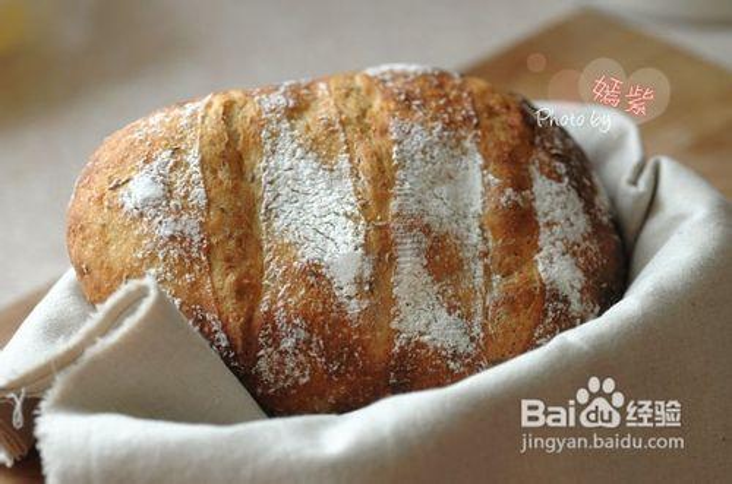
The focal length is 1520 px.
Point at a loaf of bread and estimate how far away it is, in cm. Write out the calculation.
Position in the image: (353, 233)
Opposite edges: (68, 220), (621, 246)
Apparent size = √((621 − 68)² + (246 − 220)²) = 554 px
Physical size ≈ 21.0 cm
Depth = focal length × physical size / apparent size = 1520 × 21.0 / 554 = 57.6 cm
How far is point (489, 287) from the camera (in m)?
0.574
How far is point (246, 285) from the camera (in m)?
0.557
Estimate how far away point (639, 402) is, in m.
0.537
